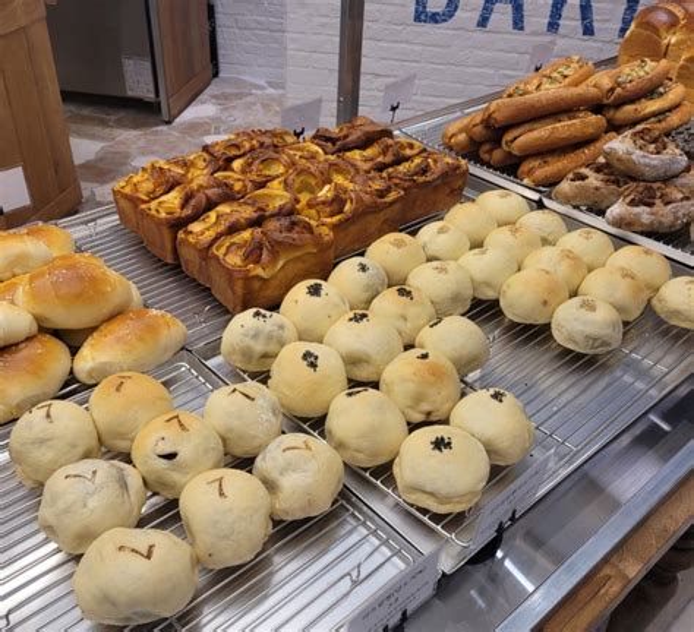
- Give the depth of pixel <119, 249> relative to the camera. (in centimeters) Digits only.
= 106.2
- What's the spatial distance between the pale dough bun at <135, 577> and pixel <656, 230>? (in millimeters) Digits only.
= 687
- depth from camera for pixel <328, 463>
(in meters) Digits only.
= 0.755
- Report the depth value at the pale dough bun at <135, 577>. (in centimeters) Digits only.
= 67.2
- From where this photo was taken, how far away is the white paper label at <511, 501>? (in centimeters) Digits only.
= 75.5
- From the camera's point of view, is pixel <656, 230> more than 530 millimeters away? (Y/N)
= Y
